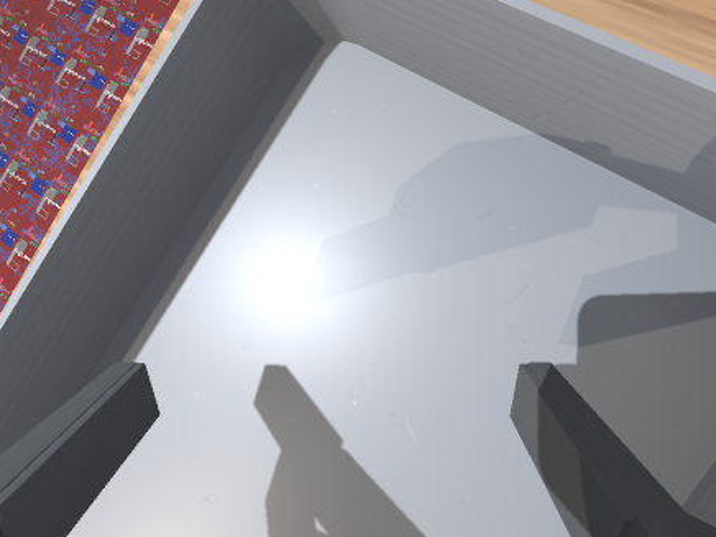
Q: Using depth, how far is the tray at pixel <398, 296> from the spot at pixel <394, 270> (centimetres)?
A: 0.9 cm
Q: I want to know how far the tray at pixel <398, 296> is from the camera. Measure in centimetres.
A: 11.8 cm
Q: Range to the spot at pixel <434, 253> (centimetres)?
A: 11.7 cm
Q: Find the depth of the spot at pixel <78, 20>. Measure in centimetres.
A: 116.8 cm
